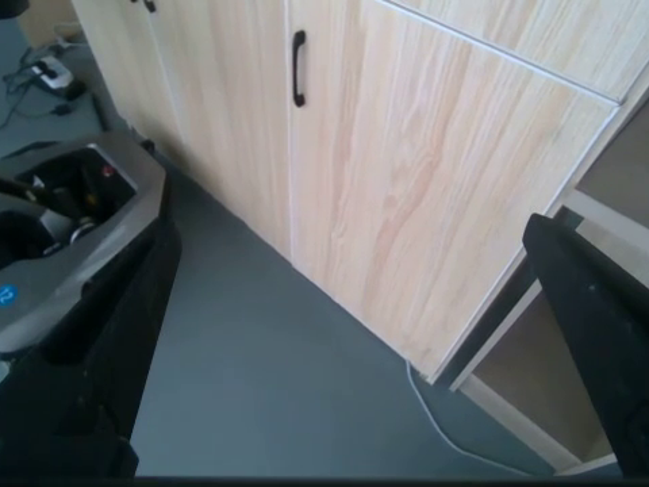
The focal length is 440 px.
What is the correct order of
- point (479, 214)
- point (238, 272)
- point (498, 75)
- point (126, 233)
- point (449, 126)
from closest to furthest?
point (498, 75)
point (449, 126)
point (479, 214)
point (126, 233)
point (238, 272)

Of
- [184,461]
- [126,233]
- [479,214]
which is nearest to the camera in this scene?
[479,214]

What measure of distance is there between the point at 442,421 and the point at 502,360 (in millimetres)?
197

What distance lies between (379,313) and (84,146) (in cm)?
87.0

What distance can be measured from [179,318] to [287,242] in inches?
13.66

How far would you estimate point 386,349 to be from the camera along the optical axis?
1.123 meters

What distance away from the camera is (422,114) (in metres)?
0.590

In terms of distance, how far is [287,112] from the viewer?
0.780 m

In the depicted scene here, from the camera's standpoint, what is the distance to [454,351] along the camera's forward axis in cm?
88.9

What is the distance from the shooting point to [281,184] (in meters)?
0.939

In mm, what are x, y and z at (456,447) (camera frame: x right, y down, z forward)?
(300, 460, 996)

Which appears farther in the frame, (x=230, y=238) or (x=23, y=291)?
(x=230, y=238)

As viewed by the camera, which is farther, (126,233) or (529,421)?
(126,233)

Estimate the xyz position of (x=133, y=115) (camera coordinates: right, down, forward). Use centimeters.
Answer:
(-56.1, -37.6, 131.3)

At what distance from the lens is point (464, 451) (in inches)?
39.02

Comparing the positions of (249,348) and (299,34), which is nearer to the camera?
(299,34)

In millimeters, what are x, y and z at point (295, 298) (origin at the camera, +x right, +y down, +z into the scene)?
(-72, 151, 1192)

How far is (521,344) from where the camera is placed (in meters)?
1.025

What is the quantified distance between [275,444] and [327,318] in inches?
13.14

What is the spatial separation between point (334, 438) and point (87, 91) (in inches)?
56.32

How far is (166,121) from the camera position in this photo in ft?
3.823

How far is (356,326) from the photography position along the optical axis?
1.154m

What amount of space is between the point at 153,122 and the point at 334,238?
670 mm
